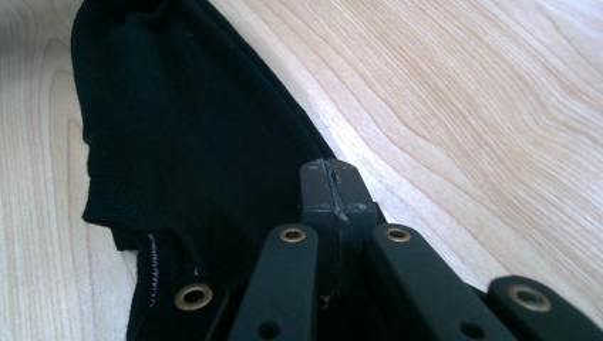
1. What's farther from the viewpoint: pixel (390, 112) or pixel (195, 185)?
pixel (390, 112)
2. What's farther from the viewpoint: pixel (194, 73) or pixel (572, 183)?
pixel (194, 73)
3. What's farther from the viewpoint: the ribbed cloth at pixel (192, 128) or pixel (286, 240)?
ribbed cloth at pixel (192, 128)
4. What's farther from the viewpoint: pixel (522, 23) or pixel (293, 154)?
pixel (522, 23)
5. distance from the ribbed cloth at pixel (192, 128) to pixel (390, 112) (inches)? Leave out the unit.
3.2
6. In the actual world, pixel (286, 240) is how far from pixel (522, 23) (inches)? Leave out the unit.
6.4
